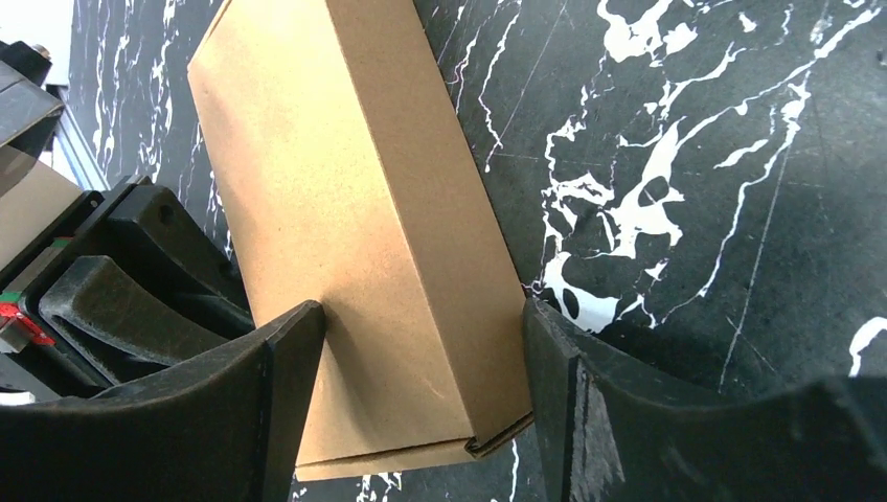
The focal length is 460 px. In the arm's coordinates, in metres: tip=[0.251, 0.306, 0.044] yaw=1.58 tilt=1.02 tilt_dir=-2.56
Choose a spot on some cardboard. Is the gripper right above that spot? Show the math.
Cardboard: at (361, 220)
Where the gripper would land: (420, 309)
Error right in the image ≈ -0.004 m
Error up in the image ≈ 0.029 m
Image right, in the arm's axes = (cos(yaw), sin(yaw)) = (cos(1.58), sin(1.58)) = (-0.009, 1.000)
Image up, in the arm's axes = (-sin(yaw), cos(yaw)) = (-1.000, -0.009)
Move = error right × image right + error up × image up = -0.004 × (-0.009, 1.000) + 0.029 × (-1.000, -0.009) = (-0.029, -0.004) m
New position = tip + move = (0.251, 0.306) + (-0.029, -0.004) = (0.222, 0.302) m
Distance to move = √((-0.029)² + (-0.004)²) = 0.029 m
Lined up (within 0.02 m)? 0.029 ≥ 0.02, so no
